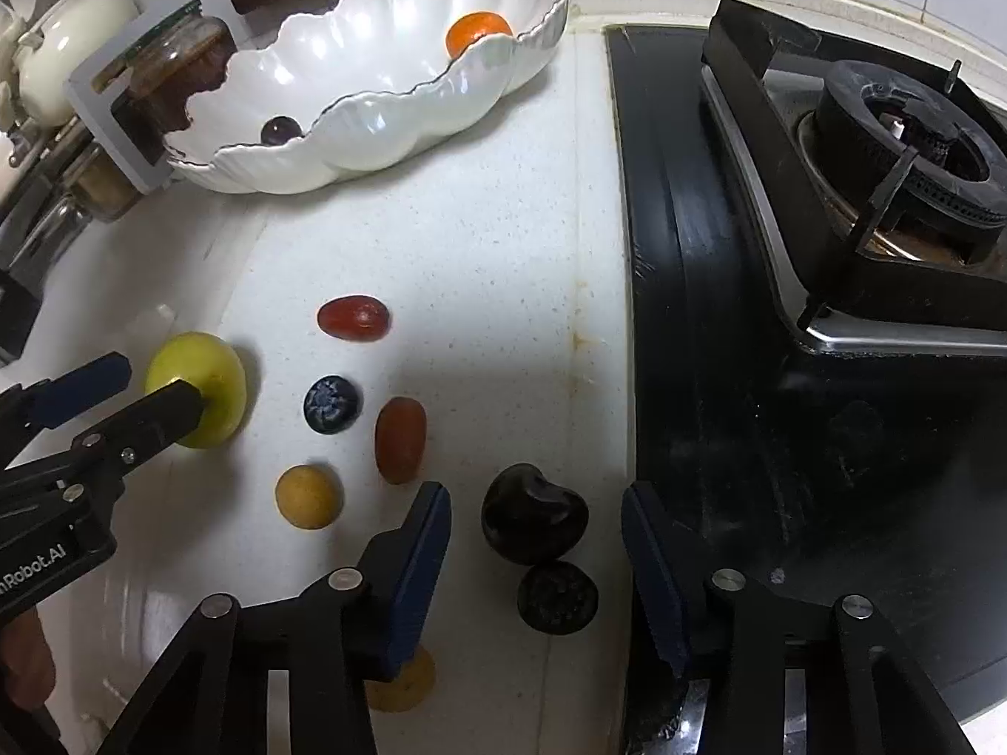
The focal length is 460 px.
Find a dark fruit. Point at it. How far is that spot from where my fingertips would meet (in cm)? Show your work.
Where the fingertips would meet: at (539, 494), depth: about 12.9 cm
Dark fruit: at (530, 519), depth: about 11.7 cm
Forward = object depth - fingertip depth = 11.7 - 12.9 = -1.2 cm
Right of the fingertips: about -0.2 cm
Down from the fingertips: about 0.4 cm
Total distance = sqrt(forward^2 + right^2 + down^2) = sqrt((-1.2)^2 + (-0.2)^2 + 0.4^2) = 1.3 cm
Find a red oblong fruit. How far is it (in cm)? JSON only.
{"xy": [354, 316], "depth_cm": 16.8}
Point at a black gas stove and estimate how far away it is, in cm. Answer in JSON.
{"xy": [876, 309], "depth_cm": 11.6}
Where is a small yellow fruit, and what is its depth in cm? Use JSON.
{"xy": [202, 359], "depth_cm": 14.1}
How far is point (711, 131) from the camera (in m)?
0.20
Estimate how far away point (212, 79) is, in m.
0.24
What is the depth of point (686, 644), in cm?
6.2
